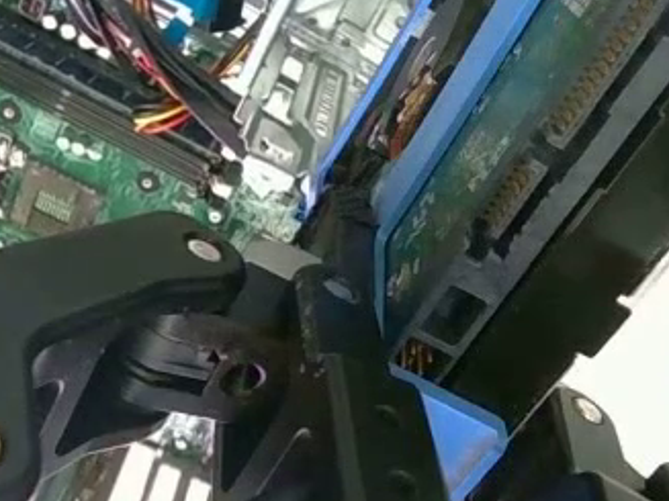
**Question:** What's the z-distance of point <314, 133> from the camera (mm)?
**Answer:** Looks like 277 mm.

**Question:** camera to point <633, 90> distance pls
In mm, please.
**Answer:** I'd say 104 mm.

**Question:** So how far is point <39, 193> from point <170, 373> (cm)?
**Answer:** It's about 36.1 cm.

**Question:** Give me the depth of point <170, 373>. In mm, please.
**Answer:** The depth is 104 mm.

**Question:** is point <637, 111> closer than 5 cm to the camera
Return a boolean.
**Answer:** false

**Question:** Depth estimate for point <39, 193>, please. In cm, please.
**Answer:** It's roughly 43.7 cm from the lens.

